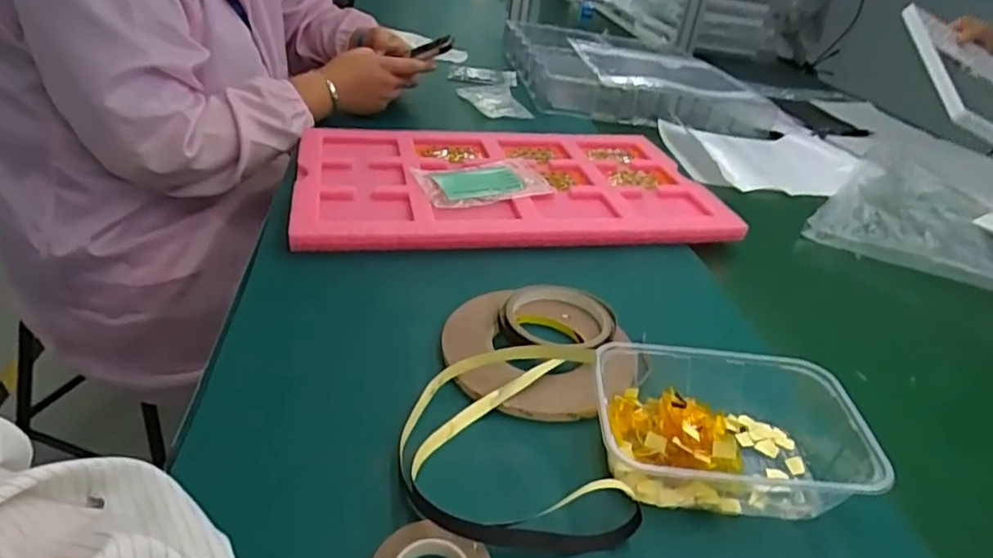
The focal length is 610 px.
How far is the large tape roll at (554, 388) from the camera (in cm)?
48.0
